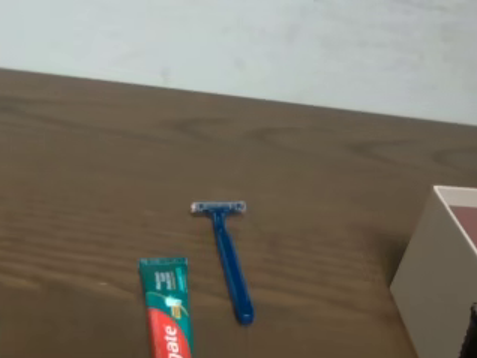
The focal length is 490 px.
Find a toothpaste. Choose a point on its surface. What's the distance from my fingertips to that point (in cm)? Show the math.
Where the fingertips would meet: pixel (216, 341), depth ~ 9.5 cm
Toothpaste: pixel (162, 271), depth ~ 32.5 cm
Ahead = object depth - fingertip depth = 32.5 - 9.5 = 23.0 cm
Right of the fingertips ~ -3.8 cm
Down from the fingertips ~ 3.5 cm
Total distance = sqrt(ahead**2 + right**2 + down**2) = sqrt(23.0**2 + (-3.8)**2 + 3.5**2) = 23.6 cm
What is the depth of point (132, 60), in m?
0.600
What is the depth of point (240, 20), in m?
0.571
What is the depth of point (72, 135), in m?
0.491
